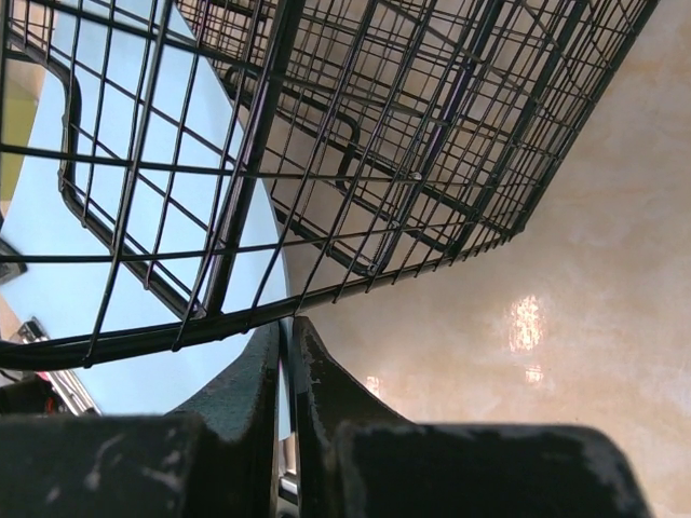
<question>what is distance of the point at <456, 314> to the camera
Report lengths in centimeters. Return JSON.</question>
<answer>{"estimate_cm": 28.1}</answer>
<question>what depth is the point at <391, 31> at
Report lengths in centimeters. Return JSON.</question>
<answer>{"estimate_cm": 28.0}</answer>
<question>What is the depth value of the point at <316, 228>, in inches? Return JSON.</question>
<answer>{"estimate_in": 13.2}</answer>
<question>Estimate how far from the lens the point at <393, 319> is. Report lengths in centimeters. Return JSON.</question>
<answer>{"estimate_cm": 30.7}</answer>
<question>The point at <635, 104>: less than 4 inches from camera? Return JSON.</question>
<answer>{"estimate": false}</answer>
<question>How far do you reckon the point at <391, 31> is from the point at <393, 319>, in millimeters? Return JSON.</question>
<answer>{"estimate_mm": 177}</answer>
